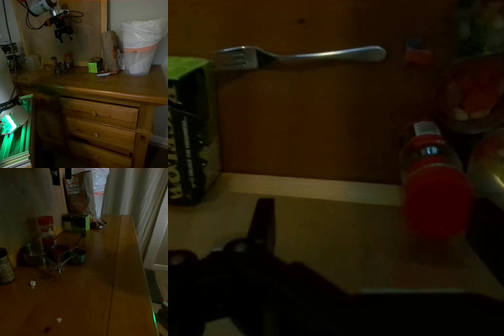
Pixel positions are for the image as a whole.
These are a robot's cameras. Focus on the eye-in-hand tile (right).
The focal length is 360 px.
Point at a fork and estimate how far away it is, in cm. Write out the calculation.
Pixel: (303, 56)
Opposite edges: (212, 58), (385, 58)
Size in the image = 385 - 212 = 173 px
Actual size ≈ 17.9 cm
Distance = focal length * actual size / size in the image = 360 * 17.9 / 173 = 37.2 cm
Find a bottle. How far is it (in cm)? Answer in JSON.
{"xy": [438, 201], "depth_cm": 25.6}
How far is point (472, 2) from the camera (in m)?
0.31
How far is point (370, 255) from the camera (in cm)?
31.9
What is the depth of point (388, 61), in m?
0.35
